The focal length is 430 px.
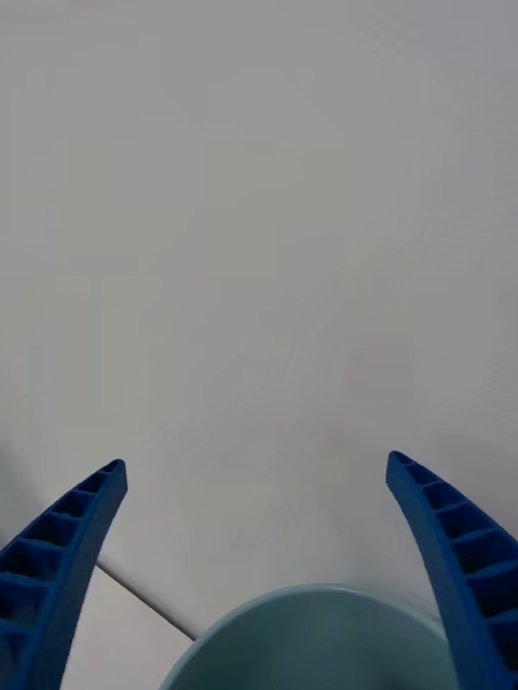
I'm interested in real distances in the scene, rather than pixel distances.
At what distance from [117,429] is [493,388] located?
34.3 cm

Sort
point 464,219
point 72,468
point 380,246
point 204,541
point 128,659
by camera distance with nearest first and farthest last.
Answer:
point 464,219 → point 380,246 → point 204,541 → point 128,659 → point 72,468

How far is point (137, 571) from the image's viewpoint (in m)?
0.545

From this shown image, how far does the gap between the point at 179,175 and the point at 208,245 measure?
0.132ft

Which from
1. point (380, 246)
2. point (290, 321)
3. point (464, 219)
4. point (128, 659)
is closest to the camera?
point (464, 219)

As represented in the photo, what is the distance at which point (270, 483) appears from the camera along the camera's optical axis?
0.287 meters

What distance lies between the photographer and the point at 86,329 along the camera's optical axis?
371 millimetres

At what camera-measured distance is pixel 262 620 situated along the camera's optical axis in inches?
9.53

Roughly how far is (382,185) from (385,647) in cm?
24.1

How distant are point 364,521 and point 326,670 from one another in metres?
0.098

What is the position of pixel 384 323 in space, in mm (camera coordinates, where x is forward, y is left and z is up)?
(186, -57, 11)

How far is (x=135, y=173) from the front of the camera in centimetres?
25.2

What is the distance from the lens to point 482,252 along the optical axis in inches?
5.92

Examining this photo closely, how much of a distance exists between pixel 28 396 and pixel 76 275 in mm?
285

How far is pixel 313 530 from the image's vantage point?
0.912 feet

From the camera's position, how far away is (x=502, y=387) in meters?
0.165

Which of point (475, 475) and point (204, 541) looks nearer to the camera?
point (475, 475)

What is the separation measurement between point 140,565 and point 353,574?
0.358 m

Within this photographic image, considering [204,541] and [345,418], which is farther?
[204,541]

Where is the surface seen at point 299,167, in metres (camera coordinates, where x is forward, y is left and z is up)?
(0.183, -0.019, 0.078)

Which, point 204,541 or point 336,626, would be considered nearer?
point 336,626

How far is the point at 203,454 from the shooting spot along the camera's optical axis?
32.8 centimetres

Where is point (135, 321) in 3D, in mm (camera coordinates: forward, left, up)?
(316, 89, 20)
